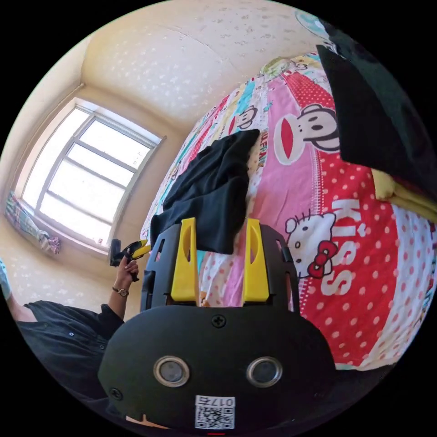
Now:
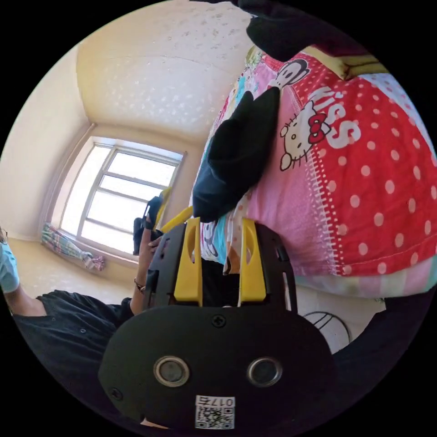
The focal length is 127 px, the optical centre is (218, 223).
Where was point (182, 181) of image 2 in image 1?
[153, 168]
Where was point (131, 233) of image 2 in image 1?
[90, 214]
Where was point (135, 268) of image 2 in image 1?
[90, 255]
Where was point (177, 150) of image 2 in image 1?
[157, 133]
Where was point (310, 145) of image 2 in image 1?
[308, 275]
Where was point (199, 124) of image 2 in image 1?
[188, 113]
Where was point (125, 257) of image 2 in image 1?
[81, 240]
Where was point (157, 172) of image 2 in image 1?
[128, 151]
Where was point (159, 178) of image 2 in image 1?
[129, 158]
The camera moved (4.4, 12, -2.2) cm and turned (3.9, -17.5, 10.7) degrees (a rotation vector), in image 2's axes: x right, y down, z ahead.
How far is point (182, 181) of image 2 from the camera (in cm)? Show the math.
Match in image 1: (153, 168)
Lens distortion: too large to triangulate
Depth ≈ 184.2 cm
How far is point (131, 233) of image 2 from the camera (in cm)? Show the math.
Match in image 1: (90, 214)
Lens distortion: too large to triangulate
Depth ≈ 173.3 cm
